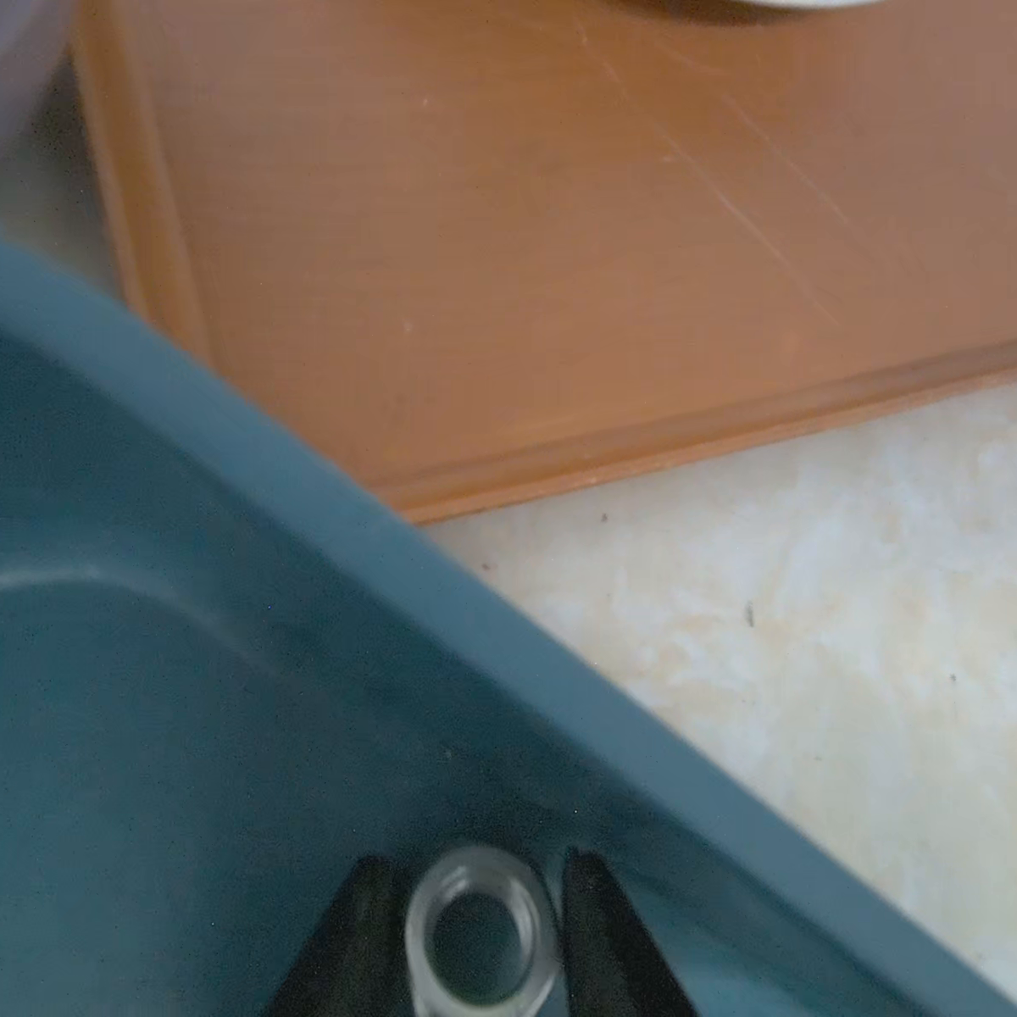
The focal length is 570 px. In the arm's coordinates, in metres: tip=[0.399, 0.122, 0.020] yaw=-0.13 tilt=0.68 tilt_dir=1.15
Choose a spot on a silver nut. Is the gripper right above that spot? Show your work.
Silver nut: pixel (474, 934)
Spot straight below the gripper: (483, 867)
Error right in the picture ≈ -0.001 m
Error up in the picture ≈ -0.009 m
Picture right, in the arm's axes = (cos(yaw), sin(yaw)) = (cos(-0.13), sin(-0.13)) = (0.992, -0.130)
Picture up, in the arm's axes = (-sin(yaw), cos(yaw)) = (0.130, 0.992)
Move = error right * picture right + error up * picture up = -0.001 * (0.992, -0.130) + (-0.009) * (0.130, 0.992) = (-0.002, -0.009) m
Target = tip + move = (0.399, 0.122) + (-0.002, -0.009) = (0.397, 0.113) m
Length of the move = sqrt((-0.002)^2 + (-0.009)^2) = 0.009 m
Lined up (within 0.02 m)? 0.009 < 0.02, so yes
